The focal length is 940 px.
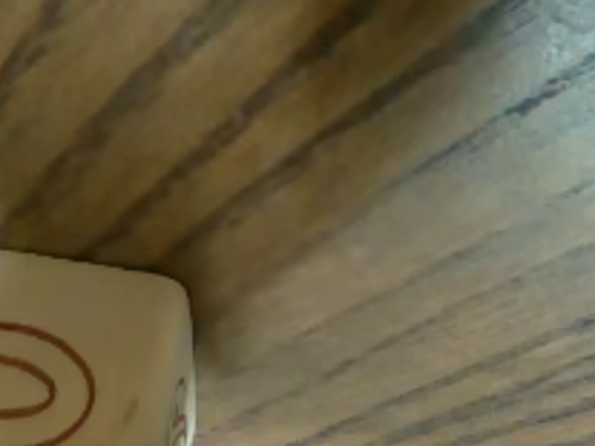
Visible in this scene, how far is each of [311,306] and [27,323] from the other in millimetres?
28

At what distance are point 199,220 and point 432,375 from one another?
0.100 ft

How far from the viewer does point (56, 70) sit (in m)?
0.075

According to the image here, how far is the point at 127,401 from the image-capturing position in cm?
8.4

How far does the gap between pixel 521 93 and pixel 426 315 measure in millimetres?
28

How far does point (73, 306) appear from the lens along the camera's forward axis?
8.9 cm

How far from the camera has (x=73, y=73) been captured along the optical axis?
0.246 feet

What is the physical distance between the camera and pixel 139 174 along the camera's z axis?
0.082m

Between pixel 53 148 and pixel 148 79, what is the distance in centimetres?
1.3

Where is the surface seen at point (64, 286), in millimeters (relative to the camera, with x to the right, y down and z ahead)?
(-23, 6, 90)

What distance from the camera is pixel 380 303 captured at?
3.59 inches

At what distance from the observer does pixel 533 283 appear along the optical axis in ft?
0.282

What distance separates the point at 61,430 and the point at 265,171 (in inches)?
1.14

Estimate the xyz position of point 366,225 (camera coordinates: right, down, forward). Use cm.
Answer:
(0.6, 0.0, 8.4)

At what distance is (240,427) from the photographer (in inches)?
4.42

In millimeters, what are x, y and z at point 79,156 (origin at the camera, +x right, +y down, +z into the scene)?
(-20, -6, 82)

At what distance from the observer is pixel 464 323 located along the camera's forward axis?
0.091m
